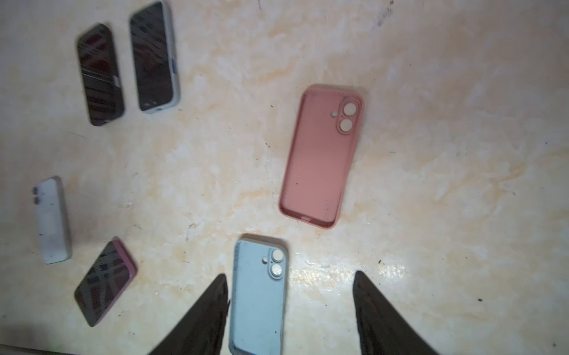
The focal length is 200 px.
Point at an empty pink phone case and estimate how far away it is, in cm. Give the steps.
Position in the image: (320, 157)
Edges: (290, 148), (352, 162)
Apparent size = √((352 − 290)² + (162 − 148)²) = 64 px
True size ≈ 7.5 cm
Depth = focal length × true size / apparent size = 200 × 7.5 / 64 = 23.4 cm
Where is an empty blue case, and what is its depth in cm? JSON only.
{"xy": [258, 295], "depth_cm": 26.1}
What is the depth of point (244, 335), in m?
0.268
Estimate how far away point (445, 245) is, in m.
0.206
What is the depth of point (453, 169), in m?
0.204
